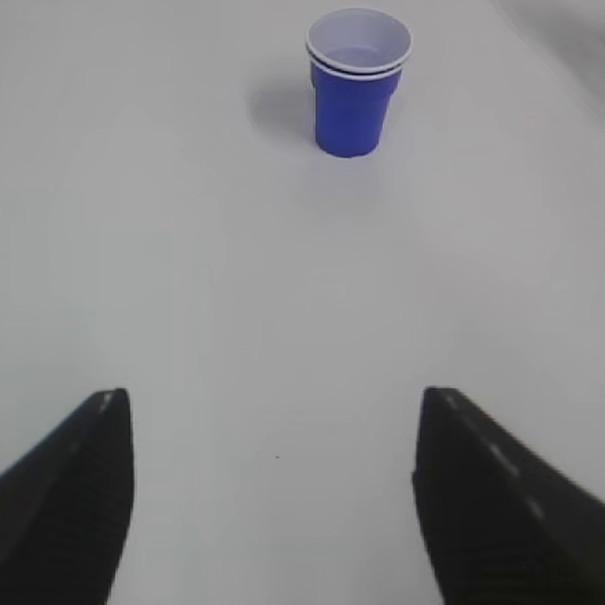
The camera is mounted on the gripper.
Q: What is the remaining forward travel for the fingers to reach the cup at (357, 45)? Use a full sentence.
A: Ignoring sideways offset, the cup at (357, 45) is ahead of the fingertips along the gripper's axis by 16.0 in.
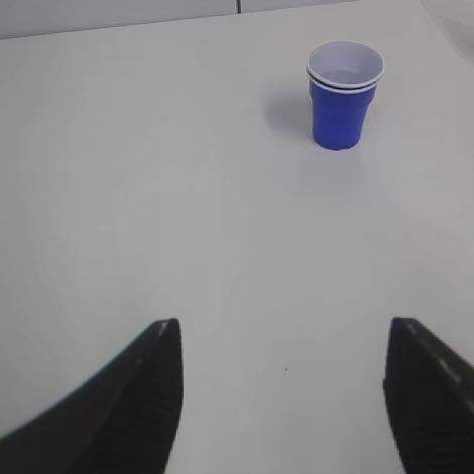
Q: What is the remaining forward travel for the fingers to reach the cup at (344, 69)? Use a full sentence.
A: Ignoring sideways offset, the cup at (344, 69) is ahead of the fingertips along the gripper's axis by 16.1 in.
